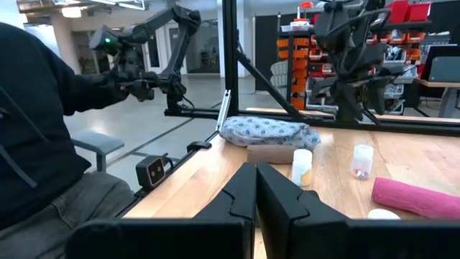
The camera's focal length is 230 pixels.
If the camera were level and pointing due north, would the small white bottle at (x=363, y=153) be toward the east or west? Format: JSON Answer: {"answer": "east"}
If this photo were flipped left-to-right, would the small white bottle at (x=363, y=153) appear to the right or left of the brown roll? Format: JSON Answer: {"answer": "left"}
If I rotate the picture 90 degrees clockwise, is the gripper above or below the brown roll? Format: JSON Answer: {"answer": "above"}
